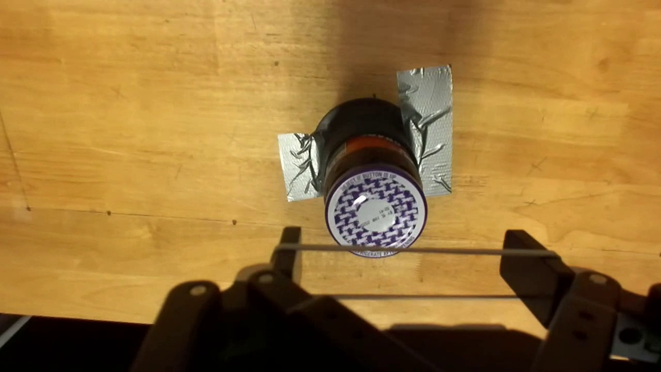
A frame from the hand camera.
Q: Does the lid measure less than 3.3 centimeters from side to side? Answer yes or no.
A: no
Q: depth of the lid
In cm, please.
A: 23.2
